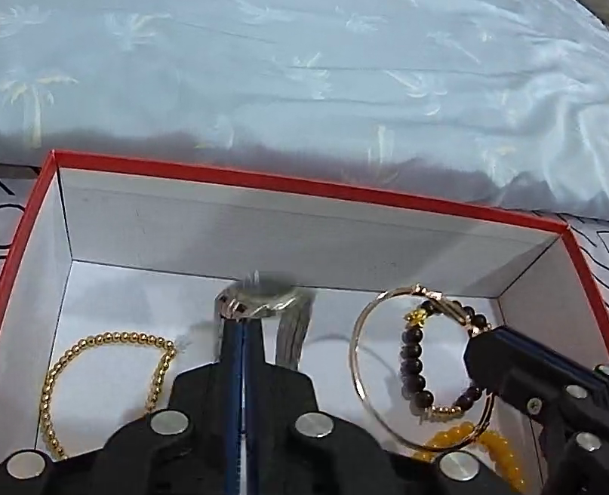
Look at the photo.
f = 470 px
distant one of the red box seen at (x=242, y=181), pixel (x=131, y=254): Pixel (x=131, y=254).
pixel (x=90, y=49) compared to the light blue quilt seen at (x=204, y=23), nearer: Pixel (x=90, y=49).
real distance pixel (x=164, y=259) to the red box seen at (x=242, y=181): 2.1 in.
